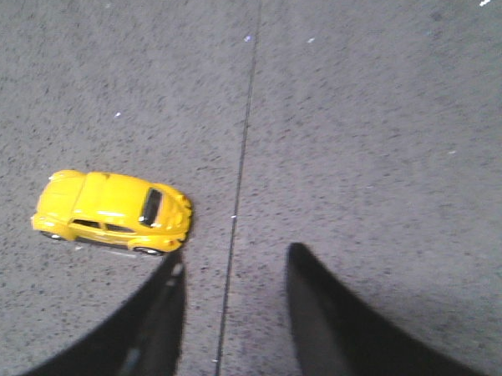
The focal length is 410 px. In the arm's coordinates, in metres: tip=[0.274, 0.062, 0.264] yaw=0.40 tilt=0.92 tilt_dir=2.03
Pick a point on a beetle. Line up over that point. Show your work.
Beetle: pixel (114, 212)
Where the gripper would land: (266, 357)
Error right in the picture ≈ -0.089 m
Error up in the picture ≈ 0.081 m
Picture right, in the arm's axes = (cos(yaw), sin(yaw)) = (cos(0.40), sin(0.40)) = (0.921, 0.389)
Picture up, in the arm's axes = (-sin(yaw), cos(yaw)) = (-0.389, 0.921)
Move = error right × picture right + error up × picture up = -0.089 × (0.921, 0.389) + 0.081 × (-0.389, 0.921) = (-0.113, 0.040) m
New position = tip + move = (0.274, 0.062) + (-0.113, 0.040) = (0.161, 0.102) m
Distance to move = √((-0.113)² + 0.040²) = 0.120 m
Lined up already (within 0.02 m)? 0.120 ≥ 0.02, so no
